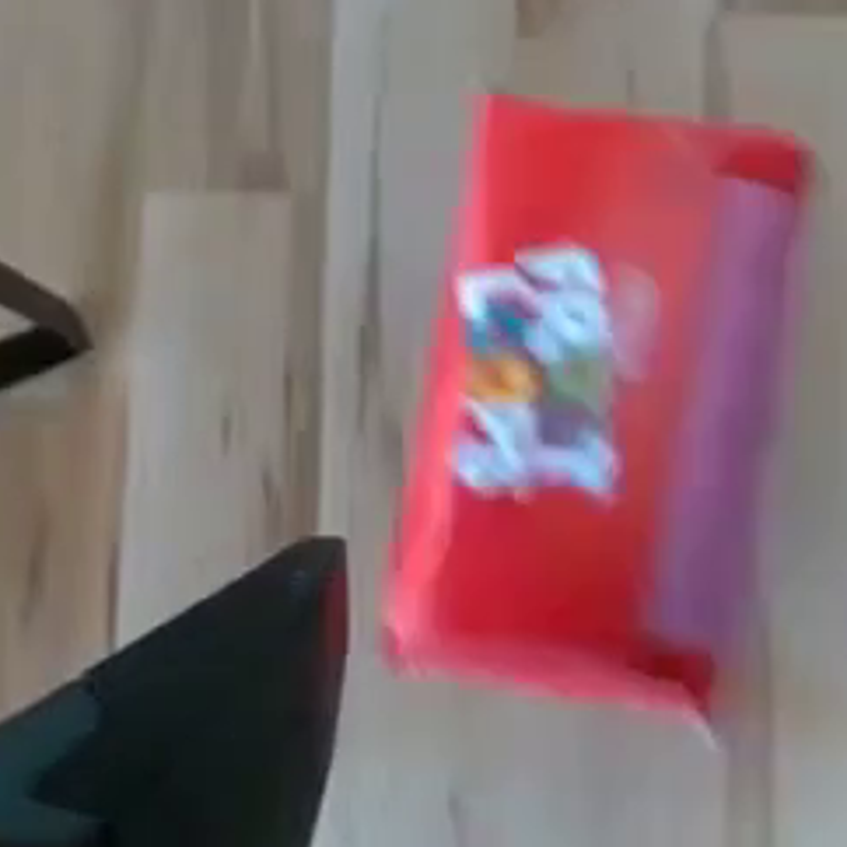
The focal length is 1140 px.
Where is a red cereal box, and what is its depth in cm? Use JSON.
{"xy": [572, 568], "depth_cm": 12.5}
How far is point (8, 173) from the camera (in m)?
0.270
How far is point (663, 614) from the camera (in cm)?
12.5
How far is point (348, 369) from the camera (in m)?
0.258
